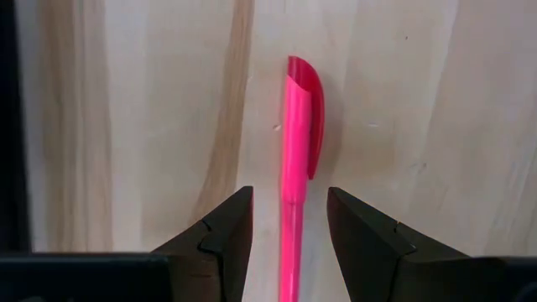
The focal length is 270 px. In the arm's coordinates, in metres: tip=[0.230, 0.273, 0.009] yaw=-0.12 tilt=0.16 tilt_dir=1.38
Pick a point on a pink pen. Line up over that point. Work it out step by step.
Pink pen: pixel (299, 143)
Going straight down, the gripper lands at: (292, 190)
Offset right in the picture ≈ 0.002 m
Offset up in the picture ≈ 0.021 m
Picture right, in the arm's axes = (cos(yaw), sin(yaw)) = (cos(-0.12), sin(-0.12)) = (0.993, -0.120)
Picture up, in the arm's axes = (-sin(yaw), cos(yaw)) = (0.120, 0.993)
Move = offset right × picture right + offset up × picture up = 0.002 × (0.993, -0.120) + 0.021 × (0.120, 0.993) = (0.005, 0.021) m
New position = tip + move = (0.230, 0.273) + (0.005, 0.021) = (0.235, 0.294) m
Length of the move = √(0.005² + 0.021²) = 0.022 m
Already lined up (within 0.02 m)? 0.022 ≥ 0.02, so no
